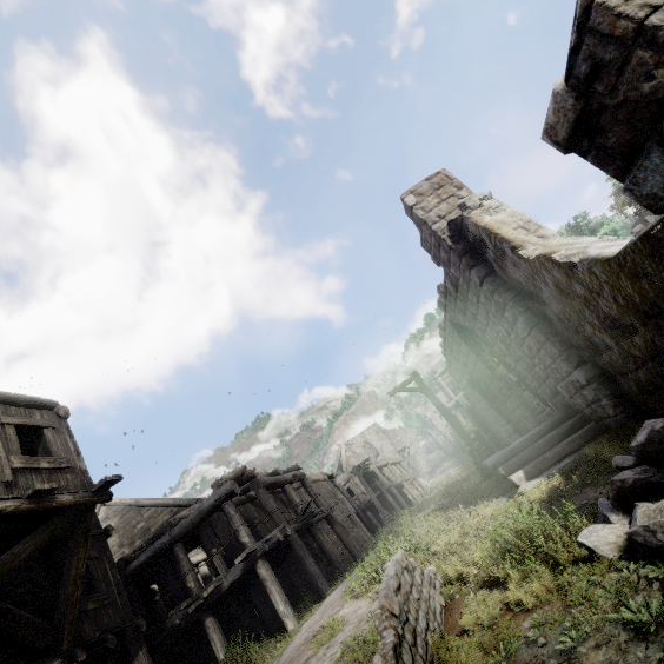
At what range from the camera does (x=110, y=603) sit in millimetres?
9905

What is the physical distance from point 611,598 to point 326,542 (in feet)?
45.7

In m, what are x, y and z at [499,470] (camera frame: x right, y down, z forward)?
(4.05, 3.36, 9.13)

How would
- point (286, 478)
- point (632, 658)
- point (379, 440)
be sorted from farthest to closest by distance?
1. point (379, 440)
2. point (286, 478)
3. point (632, 658)

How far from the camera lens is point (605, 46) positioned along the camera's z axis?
3.21 meters

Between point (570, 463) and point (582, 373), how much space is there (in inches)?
73.7

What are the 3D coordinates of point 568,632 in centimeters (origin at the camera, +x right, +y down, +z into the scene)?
(201, 256, 319)

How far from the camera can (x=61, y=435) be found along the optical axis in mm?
9534

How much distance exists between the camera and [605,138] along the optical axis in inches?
147

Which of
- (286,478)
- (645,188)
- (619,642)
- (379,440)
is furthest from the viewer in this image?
(379,440)

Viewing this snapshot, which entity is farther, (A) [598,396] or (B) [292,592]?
(B) [292,592]

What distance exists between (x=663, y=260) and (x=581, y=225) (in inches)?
1378

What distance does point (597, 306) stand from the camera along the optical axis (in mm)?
6017

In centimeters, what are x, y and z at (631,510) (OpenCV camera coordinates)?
(331, 198, 422)

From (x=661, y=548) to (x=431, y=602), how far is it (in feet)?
9.86

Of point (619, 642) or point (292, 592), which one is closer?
point (619, 642)

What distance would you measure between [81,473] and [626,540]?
1079cm

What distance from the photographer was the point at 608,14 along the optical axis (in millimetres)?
3053

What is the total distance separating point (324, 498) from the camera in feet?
81.9

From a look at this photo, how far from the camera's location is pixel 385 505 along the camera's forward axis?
113 feet

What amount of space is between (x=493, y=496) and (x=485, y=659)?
6.89 m

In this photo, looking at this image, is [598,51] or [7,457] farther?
[7,457]

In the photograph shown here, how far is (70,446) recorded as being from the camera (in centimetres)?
946
